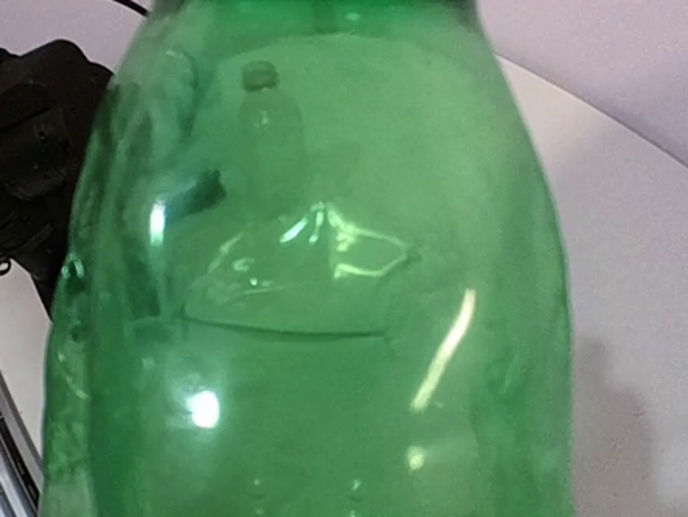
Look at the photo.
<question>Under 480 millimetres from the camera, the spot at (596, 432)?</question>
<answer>Yes.</answer>
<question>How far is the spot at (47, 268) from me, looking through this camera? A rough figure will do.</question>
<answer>About 28 centimetres.</answer>
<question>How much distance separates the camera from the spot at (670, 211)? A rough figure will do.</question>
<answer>Close to 50 centimetres.</answer>
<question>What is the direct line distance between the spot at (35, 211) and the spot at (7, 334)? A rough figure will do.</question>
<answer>It comes to 23 centimetres.</answer>
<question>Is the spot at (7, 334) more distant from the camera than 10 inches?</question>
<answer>Yes.</answer>
